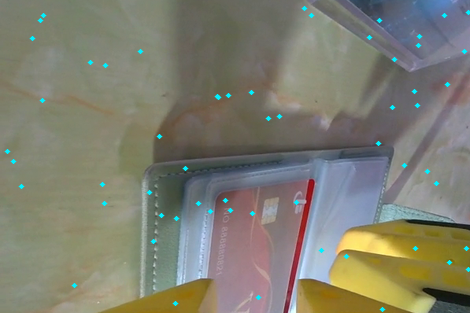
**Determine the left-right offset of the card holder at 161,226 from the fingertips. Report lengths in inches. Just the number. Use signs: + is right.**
-1.2

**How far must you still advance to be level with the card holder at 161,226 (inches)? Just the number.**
0.4

